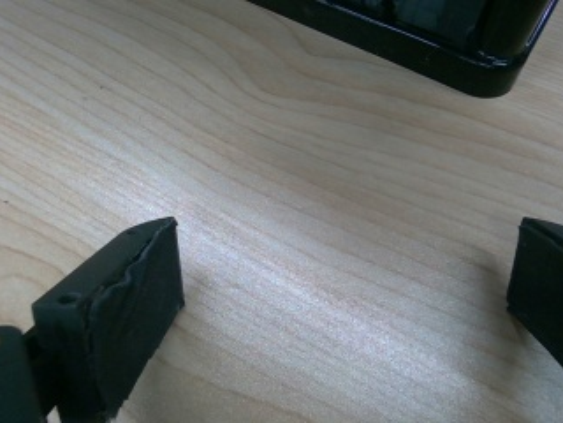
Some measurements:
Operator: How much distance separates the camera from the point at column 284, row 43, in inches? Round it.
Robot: Around 6in
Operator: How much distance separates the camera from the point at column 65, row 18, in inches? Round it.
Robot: Around 6in
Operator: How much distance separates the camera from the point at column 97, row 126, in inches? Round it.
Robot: Around 5in
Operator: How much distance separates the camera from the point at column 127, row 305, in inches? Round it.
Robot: Around 3in
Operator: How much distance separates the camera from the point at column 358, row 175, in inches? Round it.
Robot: Around 5in
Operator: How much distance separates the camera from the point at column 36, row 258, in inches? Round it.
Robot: Around 4in
